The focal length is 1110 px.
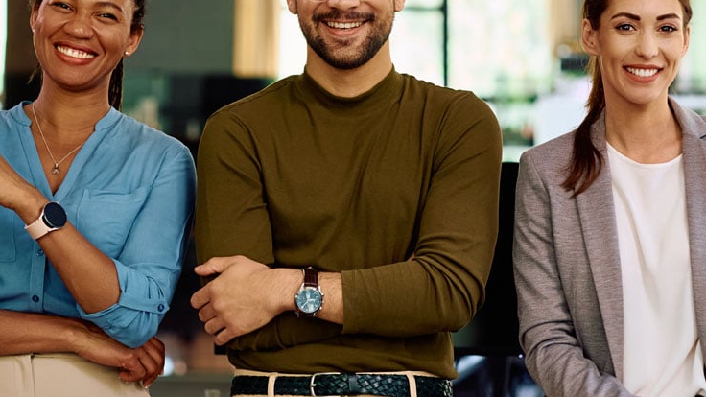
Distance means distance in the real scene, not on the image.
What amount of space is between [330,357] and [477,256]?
0.27m

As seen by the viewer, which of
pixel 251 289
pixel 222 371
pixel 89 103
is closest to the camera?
pixel 251 289

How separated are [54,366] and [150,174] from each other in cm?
34

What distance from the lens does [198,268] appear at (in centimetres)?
162

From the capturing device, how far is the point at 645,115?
5.94 ft

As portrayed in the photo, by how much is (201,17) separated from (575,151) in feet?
41.5

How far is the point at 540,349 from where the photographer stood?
5.75 feet

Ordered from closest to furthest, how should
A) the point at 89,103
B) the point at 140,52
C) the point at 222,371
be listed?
the point at 89,103 < the point at 222,371 < the point at 140,52

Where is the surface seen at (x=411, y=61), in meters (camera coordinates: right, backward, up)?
(0.75, -14.09, 1.74)

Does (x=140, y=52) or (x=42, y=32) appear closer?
(x=42, y=32)

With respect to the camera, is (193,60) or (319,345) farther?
(193,60)

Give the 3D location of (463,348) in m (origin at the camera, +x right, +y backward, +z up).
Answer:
(0.21, -2.10, -0.28)

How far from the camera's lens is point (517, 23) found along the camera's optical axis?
47.4ft

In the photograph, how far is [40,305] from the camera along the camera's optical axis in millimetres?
1763

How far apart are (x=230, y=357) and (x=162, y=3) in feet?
41.4

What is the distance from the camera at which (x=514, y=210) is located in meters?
1.92

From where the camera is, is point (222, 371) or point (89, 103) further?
point (222, 371)

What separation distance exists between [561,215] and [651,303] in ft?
0.64

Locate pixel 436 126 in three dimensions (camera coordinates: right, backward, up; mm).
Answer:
(133, -1754, 115)

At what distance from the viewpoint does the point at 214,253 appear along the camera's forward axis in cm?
169

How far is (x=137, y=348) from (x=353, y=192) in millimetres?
424

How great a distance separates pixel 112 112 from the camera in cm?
190

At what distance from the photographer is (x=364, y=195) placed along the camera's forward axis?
5.62 feet
